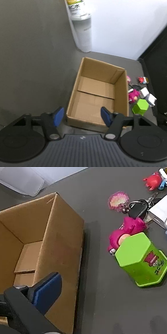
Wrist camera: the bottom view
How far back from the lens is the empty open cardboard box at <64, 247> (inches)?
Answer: approx. 11.5 in
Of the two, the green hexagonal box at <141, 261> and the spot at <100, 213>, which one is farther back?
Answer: the spot at <100, 213>
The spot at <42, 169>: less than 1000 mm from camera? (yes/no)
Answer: yes
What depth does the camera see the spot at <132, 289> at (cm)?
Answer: approx. 27.8 cm
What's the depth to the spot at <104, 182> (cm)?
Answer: approx. 41.2 cm
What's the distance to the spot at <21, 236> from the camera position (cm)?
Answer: approx. 40.8 cm
